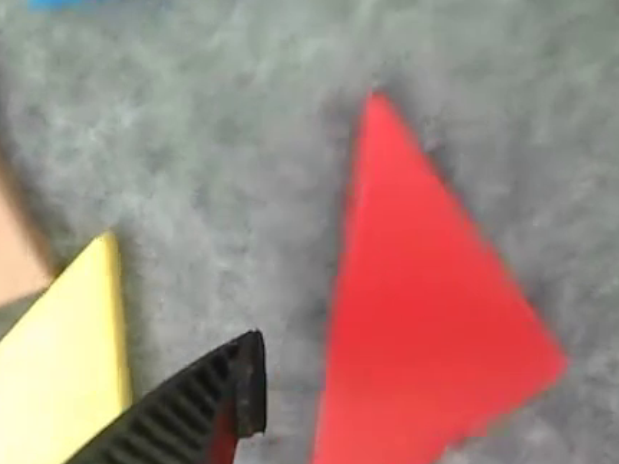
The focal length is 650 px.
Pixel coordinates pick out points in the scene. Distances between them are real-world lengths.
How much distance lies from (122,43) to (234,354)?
63 millimetres

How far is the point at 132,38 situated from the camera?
126 millimetres

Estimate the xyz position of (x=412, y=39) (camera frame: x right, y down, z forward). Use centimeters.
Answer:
(2.0, -3.8, 12.9)

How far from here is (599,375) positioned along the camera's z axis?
0.144m

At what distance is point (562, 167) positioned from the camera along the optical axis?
13.5 cm

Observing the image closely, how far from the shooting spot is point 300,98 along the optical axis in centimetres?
13.0

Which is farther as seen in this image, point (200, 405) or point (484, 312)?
point (484, 312)

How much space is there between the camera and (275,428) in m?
0.143

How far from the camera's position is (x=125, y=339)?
138mm

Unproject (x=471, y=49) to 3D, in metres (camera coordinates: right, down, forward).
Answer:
(0.032, -0.036, 0.130)

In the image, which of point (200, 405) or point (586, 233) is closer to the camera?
point (200, 405)

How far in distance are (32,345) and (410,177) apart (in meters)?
0.082

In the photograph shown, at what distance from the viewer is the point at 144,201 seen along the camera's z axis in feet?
0.435

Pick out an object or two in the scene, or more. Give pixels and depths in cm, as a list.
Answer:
- red triangle [418,323]: 13.5 cm

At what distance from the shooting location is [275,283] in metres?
0.137

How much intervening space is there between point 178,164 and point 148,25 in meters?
0.027

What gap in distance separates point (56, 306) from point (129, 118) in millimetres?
40
